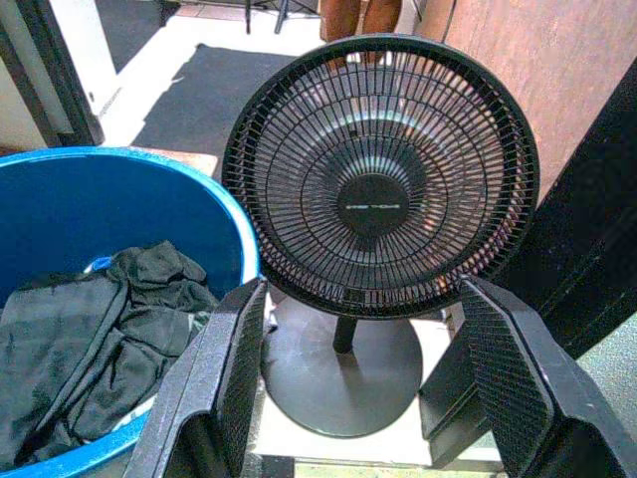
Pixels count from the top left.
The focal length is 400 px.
The camera sees the spot at x=554, y=260 at a depth of 396 mm.
The range from the camera to the spot at x=371, y=203 is 444 mm.
Relative to the camera, the spot at x=95, y=106 sits at a depth of 1140 mm.
In this image, the depth of the spot at x=165, y=247 is roughly 450 mm.
The real-world distance between the spot at x=170, y=170 and the spot at x=262, y=139 is approximately 99 mm.
The spot at x=554, y=260 and the spot at x=165, y=247 sit about 409 mm from each other.
The camera depth at the spot at x=293, y=89 is 402 mm.
The spot at x=262, y=139 has a depth from the camera of 427 mm.
